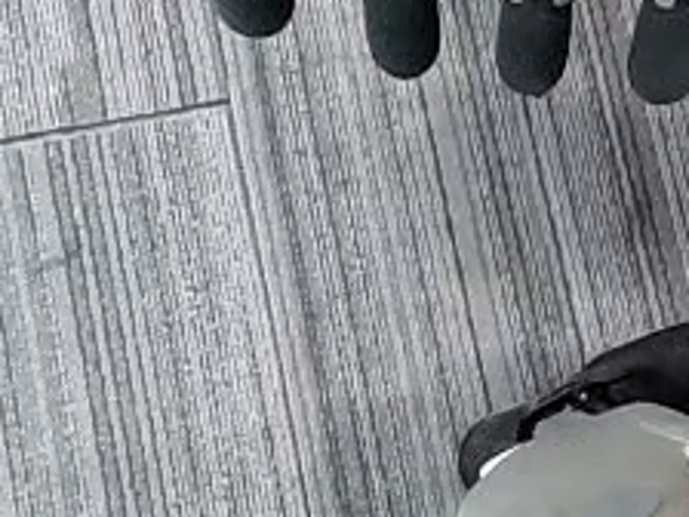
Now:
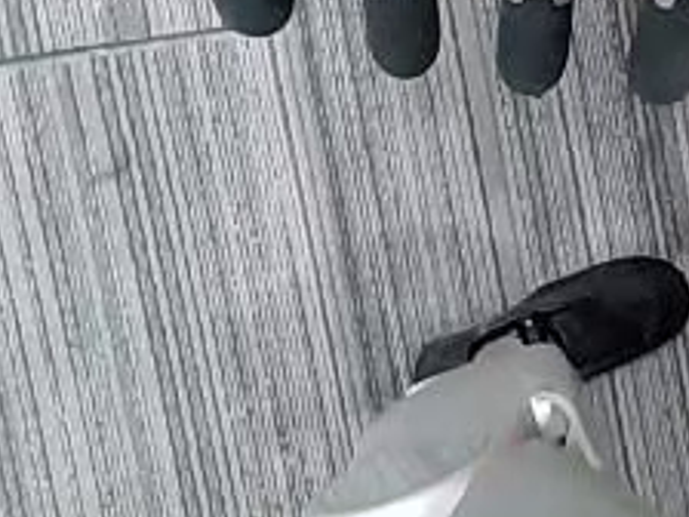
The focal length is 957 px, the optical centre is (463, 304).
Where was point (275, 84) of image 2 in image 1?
[236, 162]
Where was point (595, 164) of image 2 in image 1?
[578, 235]
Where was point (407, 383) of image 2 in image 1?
[377, 479]
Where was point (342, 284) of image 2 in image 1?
[306, 371]
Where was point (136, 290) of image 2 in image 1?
[83, 384]
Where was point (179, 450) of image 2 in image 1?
out of view
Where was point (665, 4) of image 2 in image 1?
on the gripper
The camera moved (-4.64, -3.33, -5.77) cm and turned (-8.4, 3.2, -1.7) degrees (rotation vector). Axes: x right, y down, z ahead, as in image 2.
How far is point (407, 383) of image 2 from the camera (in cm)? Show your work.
Same point in image 1: (377, 479)
Lens distortion: small
With the camera's turn undone = (377, 479) rotated by (8.4, -3.2, 1.7) degrees = (321, 334)
Shift in x = 321 - 407 = -86 px
Pixels from centre = 321 - 463 = -142 px
Depth = (focal length * move right - pixels from centre * move ahead) / shift = (957 * (-4.64) - (-142) * (-5.77)) / (-86) = (-4440.48 - 819.34) / (-86) = -5259.82 / (-86) = 61.2 cm
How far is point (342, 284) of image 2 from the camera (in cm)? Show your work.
Same point in image 1: (306, 371)
Lens distortion: small
With the camera's turn undone = (306, 371) rotated by (8.4, -3.2, 1.7) degrees = (250, 225)
Shift in x = 250 - 342 = -92 px
Pixels from centre = 250 - 463 = -213 px
Depth = (focal length * move right - pixels from centre * move ahead) / shift = (957 * (-4.64) - (-213) * (-5.77)) / (-92) = (-4440.48 - 1229.01) / (-92) = -5669.49 / (-92) = 61.6 cm
